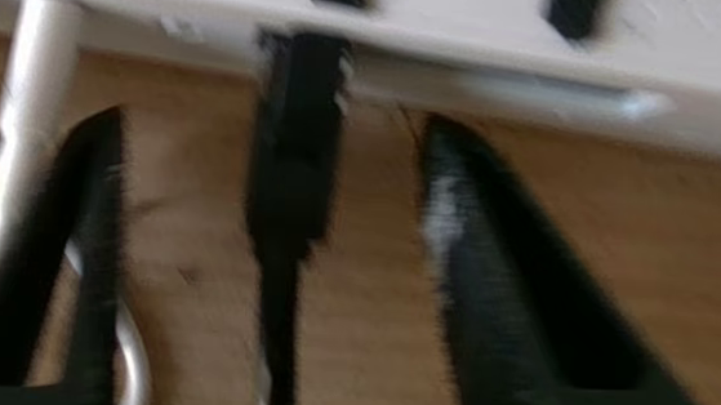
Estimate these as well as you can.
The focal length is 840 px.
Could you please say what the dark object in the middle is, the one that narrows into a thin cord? It looks like a black plug on the end of a cable.
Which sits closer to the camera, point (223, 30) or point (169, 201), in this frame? point (223, 30)
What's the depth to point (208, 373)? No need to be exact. 6 inches
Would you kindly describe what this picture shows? A blurry close-up shows a black plug and its cable at the edge of a white device on a brown, wood-like surface, with black gripper fingers on either side.
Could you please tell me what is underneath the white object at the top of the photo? A brown, wood-like surface
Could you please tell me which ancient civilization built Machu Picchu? The Inca
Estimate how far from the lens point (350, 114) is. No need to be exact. 6 inches
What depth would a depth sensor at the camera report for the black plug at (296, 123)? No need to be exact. 5 inches
